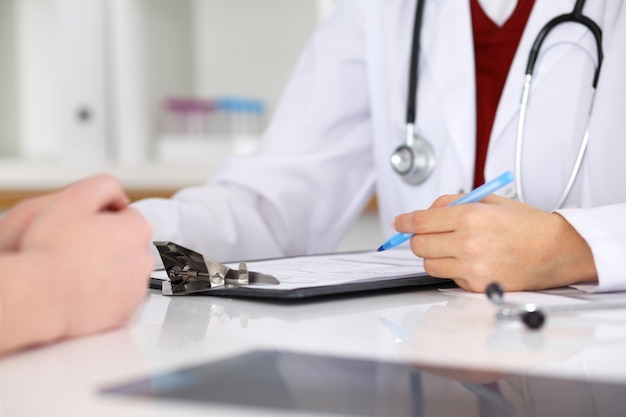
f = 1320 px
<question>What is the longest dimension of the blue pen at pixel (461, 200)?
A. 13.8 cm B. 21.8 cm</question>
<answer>A. 13.8 cm</answer>
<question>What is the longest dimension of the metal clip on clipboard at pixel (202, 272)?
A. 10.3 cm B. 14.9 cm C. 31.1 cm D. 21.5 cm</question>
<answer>A. 10.3 cm</answer>
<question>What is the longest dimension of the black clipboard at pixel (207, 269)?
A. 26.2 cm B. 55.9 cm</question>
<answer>A. 26.2 cm</answer>
